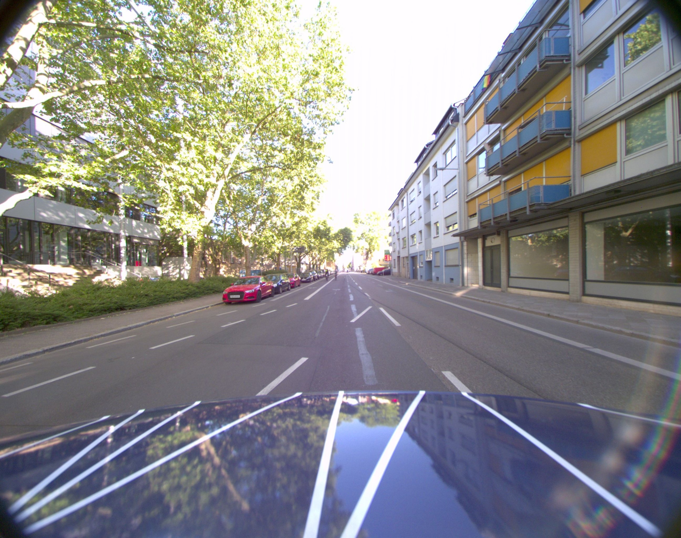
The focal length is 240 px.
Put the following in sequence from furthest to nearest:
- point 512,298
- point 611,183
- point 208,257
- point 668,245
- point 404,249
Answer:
point 208,257 > point 404,249 > point 668,245 > point 512,298 > point 611,183

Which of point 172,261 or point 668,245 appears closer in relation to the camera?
point 668,245

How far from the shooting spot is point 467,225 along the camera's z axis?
16894mm

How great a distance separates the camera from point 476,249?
16.8 metres

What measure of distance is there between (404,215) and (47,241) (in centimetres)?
3629

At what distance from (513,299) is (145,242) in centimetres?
3319

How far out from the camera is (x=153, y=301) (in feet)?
35.8

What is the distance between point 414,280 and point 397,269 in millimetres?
11698

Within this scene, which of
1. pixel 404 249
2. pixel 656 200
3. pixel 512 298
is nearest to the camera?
pixel 656 200

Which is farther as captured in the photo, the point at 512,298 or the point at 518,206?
the point at 512,298

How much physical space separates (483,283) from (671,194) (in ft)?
29.8

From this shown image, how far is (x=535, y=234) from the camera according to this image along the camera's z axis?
10.9 meters

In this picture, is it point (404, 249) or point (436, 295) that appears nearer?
point (436, 295)

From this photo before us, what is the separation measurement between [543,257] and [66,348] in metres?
19.0

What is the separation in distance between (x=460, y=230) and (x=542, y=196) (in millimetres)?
8240

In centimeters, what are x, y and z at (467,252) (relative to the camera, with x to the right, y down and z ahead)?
(885, -132, 1681)

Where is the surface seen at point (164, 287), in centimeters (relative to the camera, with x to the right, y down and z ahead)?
(-939, 85, 1269)

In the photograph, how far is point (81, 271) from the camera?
15.5 metres

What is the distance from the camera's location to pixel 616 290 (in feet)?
25.4

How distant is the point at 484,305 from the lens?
35.3 feet

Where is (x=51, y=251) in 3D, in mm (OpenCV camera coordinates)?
(-22686, -1614, 18681)

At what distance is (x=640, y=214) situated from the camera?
23.2 feet

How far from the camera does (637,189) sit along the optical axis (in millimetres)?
6436
